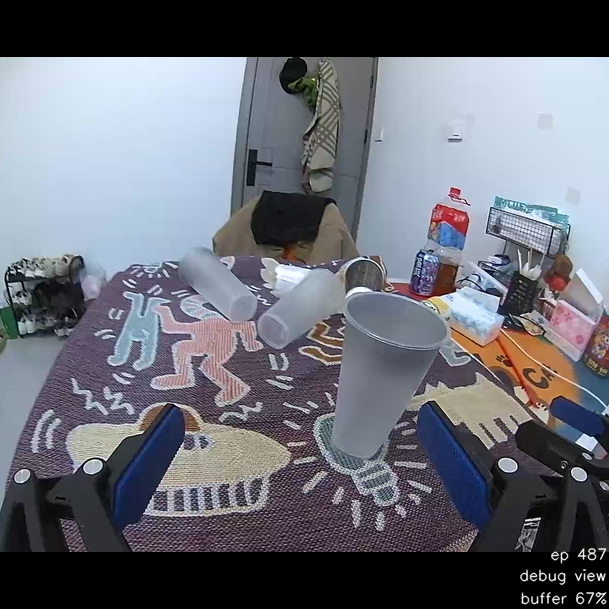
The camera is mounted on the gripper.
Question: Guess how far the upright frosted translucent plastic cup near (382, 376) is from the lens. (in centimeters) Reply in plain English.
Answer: The distance from the camera to the upright frosted translucent plastic cup near (382, 376) comes out to 20.0 centimetres.

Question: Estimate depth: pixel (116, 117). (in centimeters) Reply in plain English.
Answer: Pixel (116, 117) is at a depth of 122.7 centimetres.

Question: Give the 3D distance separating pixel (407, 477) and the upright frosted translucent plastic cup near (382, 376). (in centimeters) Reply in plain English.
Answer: The real-world distance between pixel (407, 477) and the upright frosted translucent plastic cup near (382, 376) is approximately 13.2 centimetres.

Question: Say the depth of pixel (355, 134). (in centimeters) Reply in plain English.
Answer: Pixel (355, 134) appears at a camera distance of 173.7 centimetres.

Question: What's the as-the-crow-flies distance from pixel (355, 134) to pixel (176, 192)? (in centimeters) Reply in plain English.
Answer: Measured point to point, pixel (355, 134) and pixel (176, 192) are 122.6 centimetres apart.

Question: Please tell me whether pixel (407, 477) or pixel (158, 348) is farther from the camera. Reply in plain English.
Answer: Given pixel (407, 477) and pixel (158, 348), the farther one from the lens is pixel (158, 348).

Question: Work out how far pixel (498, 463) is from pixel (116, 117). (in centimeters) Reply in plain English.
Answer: The vector from pixel (498, 463) to pixel (116, 117) has a length of 205.7 centimetres.

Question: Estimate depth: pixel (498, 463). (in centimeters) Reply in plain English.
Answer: Along the camera's viewing axis, pixel (498, 463) is 6.3 centimetres out.

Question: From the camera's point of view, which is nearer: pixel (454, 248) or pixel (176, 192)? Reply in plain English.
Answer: Of the two, pixel (454, 248) and pixel (176, 192), the one nearest the camera is pixel (454, 248).

